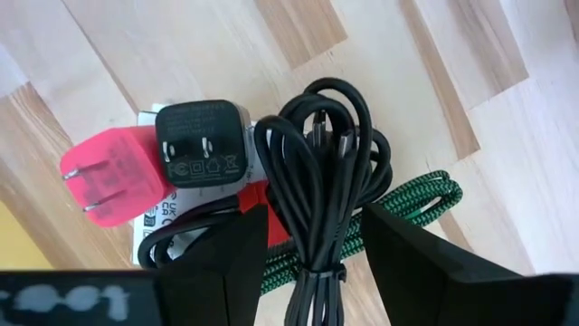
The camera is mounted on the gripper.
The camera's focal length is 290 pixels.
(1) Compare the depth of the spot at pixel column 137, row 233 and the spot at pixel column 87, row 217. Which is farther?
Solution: spot at pixel column 87, row 217
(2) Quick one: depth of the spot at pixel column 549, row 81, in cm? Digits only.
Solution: 17.7
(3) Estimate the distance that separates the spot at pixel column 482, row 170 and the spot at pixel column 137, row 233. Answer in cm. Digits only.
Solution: 21.0
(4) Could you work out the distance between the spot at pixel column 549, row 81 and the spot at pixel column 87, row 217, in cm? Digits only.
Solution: 30.3
